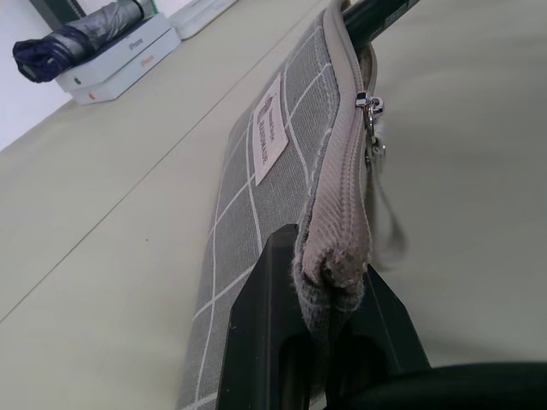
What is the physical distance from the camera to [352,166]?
0.251 feet

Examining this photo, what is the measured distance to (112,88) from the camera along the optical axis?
0.472 metres

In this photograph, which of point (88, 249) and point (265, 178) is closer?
point (265, 178)

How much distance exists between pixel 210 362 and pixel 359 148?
0.304ft

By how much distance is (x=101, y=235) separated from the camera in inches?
9.73

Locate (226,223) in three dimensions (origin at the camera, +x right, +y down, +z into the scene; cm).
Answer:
(-2.2, 0.8, 16.3)

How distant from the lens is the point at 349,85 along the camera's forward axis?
10.9cm

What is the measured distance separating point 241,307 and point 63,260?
230 millimetres

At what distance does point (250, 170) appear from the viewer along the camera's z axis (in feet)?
0.516

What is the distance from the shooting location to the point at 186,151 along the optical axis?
28.8cm

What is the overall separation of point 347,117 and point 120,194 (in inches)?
9.31

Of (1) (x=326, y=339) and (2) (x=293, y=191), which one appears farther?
(2) (x=293, y=191)

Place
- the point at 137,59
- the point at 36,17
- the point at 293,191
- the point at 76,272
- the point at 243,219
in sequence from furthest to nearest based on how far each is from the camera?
1. the point at 36,17
2. the point at 137,59
3. the point at 76,272
4. the point at 243,219
5. the point at 293,191

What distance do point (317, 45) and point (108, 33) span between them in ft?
1.574

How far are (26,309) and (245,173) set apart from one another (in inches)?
6.94

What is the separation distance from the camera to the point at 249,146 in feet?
0.560

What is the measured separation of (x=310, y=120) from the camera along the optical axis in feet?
0.399

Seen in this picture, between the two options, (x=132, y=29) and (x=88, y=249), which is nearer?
(x=88, y=249)

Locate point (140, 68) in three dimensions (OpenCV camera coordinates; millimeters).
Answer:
(-197, -207, 504)

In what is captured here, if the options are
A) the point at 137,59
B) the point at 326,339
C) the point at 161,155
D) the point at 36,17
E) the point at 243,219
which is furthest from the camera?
the point at 36,17

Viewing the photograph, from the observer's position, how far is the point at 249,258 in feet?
0.420

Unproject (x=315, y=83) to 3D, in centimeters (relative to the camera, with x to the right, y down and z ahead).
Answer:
(1.7, -4.7, 12.9)

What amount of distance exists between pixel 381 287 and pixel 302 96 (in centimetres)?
9.1
